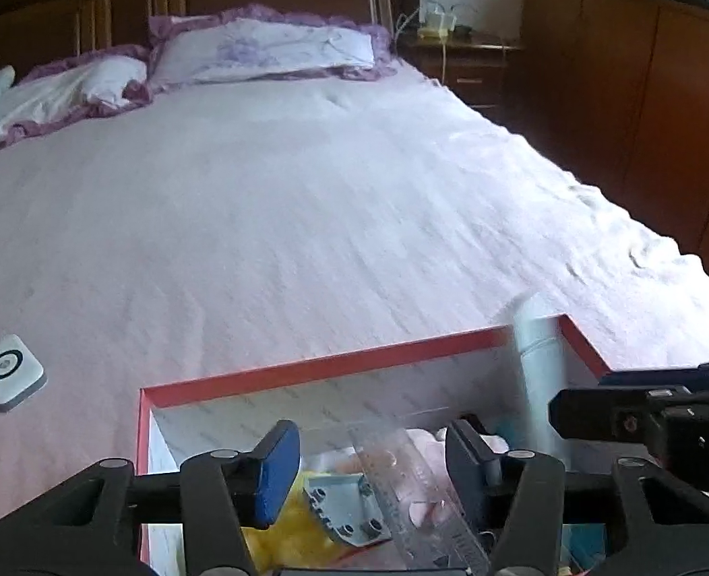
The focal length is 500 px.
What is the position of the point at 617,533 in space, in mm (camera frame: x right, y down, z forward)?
(45, 42, 71)

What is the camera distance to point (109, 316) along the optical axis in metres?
0.470

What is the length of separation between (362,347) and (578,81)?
1.613 m

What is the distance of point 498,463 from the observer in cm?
10.3

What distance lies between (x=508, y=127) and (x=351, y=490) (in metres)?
1.751

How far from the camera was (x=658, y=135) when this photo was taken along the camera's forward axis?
1.287 meters

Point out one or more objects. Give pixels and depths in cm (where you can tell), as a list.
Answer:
- clear ruler [431, 517]
- red box [337, 366]: 29.3 cm
- tube [539, 369]
- yellow plush [290, 531]: 22.7 cm

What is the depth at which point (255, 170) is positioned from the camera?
766 millimetres

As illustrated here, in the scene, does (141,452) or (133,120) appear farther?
(133,120)

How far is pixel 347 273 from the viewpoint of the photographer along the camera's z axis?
531 millimetres

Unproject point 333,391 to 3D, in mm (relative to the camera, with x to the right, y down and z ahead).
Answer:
(-13, 63, 302)

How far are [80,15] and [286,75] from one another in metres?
0.799

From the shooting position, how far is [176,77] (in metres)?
1.293

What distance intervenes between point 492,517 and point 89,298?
0.510 meters

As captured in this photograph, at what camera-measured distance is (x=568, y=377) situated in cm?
31.4

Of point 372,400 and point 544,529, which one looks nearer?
point 544,529

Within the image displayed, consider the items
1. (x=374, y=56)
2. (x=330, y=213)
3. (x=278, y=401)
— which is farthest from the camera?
(x=374, y=56)

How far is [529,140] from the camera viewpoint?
5.952 ft
